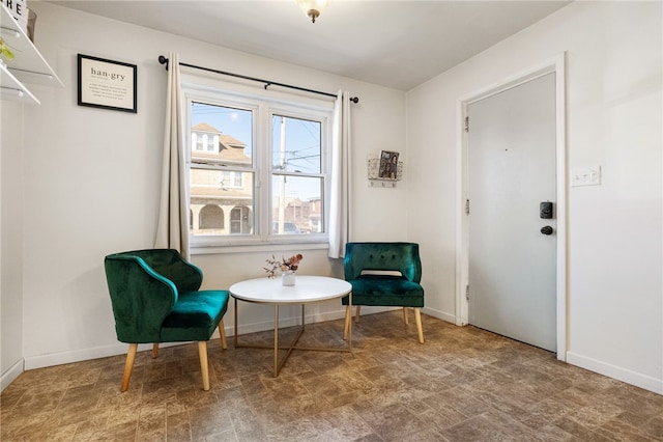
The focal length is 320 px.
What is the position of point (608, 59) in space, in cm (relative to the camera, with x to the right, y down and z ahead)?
(181, -105, 211)

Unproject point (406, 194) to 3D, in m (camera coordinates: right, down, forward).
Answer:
(0.90, -0.31, 3.86)

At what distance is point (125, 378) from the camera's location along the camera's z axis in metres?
1.94

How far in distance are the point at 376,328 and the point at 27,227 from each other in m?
2.86

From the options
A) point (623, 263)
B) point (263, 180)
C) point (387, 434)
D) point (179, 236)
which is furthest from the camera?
point (263, 180)

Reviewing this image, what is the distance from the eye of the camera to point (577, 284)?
2277 mm

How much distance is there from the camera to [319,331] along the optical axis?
3.03 m

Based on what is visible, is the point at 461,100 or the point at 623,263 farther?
the point at 461,100

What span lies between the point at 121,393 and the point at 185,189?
1.48 metres

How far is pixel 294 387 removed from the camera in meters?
2.00

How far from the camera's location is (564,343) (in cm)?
232

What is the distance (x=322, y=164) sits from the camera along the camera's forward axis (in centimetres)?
353

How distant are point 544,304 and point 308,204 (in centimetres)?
228

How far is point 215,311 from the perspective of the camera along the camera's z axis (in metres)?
2.09

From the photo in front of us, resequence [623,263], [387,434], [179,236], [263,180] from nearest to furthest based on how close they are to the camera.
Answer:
[387,434], [623,263], [179,236], [263,180]

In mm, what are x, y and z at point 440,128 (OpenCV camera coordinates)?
(1151, -976, 3410)

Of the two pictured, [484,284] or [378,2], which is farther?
[484,284]

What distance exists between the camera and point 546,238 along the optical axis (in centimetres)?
251

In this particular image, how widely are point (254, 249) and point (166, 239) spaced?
774 mm

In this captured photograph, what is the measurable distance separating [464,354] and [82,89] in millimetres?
3484

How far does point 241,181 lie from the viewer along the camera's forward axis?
122 inches

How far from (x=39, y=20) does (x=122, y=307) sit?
2.13 metres

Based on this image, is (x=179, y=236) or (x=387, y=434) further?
(x=179, y=236)
